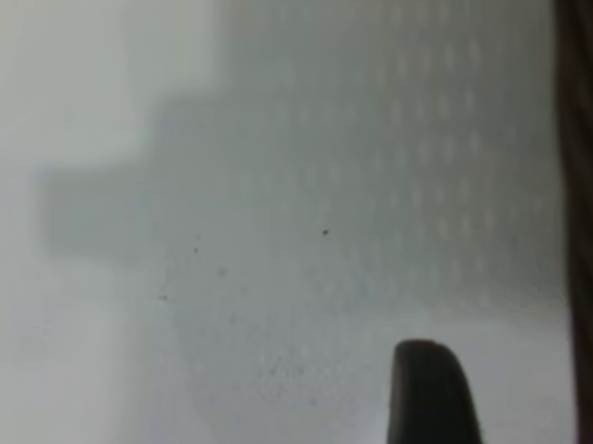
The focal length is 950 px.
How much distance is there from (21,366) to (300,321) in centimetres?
7.6

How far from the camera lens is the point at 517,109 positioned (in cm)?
24.5

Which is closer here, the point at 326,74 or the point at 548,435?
the point at 548,435

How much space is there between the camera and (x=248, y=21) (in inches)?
9.33

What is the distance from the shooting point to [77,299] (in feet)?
0.83

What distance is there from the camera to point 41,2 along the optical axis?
0.23 m

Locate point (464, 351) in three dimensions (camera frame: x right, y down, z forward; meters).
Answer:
(0.045, 0.035, 0.260)

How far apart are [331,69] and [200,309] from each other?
0.238 ft

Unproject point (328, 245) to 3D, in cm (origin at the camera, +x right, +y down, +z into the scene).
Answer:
(0.8, 0.6, 25.2)

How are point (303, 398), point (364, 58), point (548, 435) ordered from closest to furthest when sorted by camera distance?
point (548, 435) < point (364, 58) < point (303, 398)

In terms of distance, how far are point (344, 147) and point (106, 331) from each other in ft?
0.26

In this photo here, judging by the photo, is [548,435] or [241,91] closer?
[548,435]

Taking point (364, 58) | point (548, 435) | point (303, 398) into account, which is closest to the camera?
point (548, 435)

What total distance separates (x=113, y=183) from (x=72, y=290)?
31 millimetres

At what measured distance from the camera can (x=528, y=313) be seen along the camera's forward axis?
259mm

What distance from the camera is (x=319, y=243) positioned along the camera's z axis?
0.826 feet

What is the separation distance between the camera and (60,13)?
234 millimetres

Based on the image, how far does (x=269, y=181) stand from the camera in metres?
0.25

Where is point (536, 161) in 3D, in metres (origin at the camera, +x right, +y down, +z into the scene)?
(0.062, -0.016, 0.249)

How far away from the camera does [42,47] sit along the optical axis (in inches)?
9.29

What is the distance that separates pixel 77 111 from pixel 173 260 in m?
0.05

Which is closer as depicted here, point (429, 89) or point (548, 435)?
point (548, 435)
